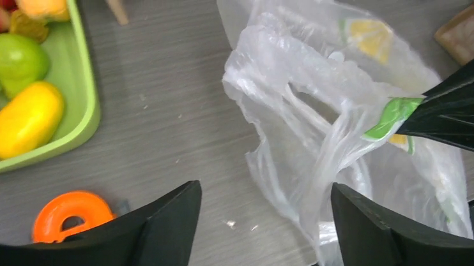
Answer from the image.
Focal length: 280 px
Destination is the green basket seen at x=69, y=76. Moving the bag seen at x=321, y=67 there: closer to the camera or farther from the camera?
Farther.
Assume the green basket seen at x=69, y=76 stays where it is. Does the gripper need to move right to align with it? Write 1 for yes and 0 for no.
0
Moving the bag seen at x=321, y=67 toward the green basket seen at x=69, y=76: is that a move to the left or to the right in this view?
Left.
